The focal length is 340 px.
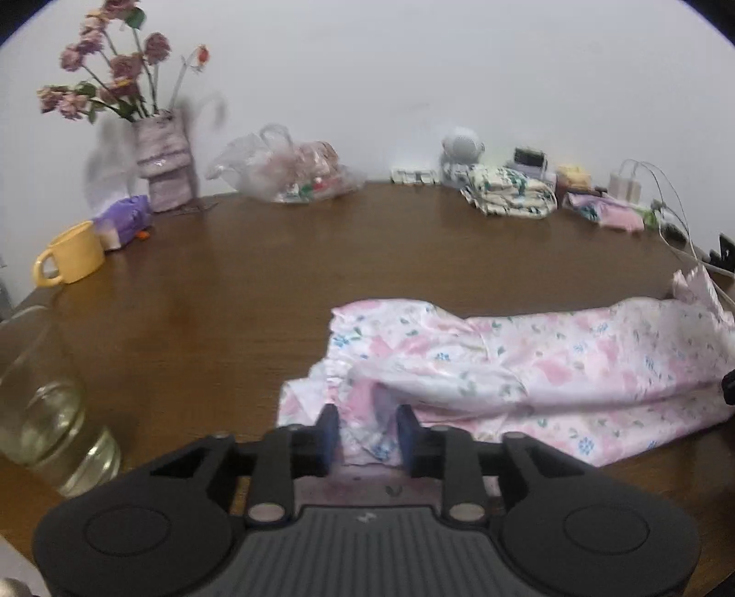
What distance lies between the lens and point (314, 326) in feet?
0.94

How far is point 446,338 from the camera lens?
0.21 meters

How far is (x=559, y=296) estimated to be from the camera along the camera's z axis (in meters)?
0.32

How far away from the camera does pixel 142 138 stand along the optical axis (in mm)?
556

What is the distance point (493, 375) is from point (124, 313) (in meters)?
0.38

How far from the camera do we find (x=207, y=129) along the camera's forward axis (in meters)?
0.66

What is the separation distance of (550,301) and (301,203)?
460 millimetres

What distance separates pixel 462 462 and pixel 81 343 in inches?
15.48

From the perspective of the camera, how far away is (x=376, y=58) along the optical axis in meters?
0.55

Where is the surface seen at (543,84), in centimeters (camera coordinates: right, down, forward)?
(39.3, -55.6, 54.1)

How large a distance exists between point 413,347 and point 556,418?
9.8 cm

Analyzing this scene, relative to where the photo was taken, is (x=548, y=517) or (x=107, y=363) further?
(x=107, y=363)

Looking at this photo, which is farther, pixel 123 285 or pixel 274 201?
pixel 274 201

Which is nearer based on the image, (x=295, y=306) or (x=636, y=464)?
(x=636, y=464)

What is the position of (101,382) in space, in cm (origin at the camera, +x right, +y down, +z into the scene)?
(-23.6, 4.4, 23.1)

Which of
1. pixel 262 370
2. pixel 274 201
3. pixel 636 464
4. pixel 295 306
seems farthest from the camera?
pixel 274 201

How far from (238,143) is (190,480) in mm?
648

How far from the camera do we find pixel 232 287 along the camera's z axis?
34.7cm

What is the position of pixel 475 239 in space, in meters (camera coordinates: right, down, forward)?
(0.142, -0.124, 0.430)

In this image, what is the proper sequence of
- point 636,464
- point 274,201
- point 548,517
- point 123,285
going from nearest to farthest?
point 548,517 < point 636,464 < point 123,285 < point 274,201

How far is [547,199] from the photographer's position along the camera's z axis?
504 mm

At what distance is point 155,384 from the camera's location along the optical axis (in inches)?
9.14

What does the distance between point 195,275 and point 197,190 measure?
1.680 ft
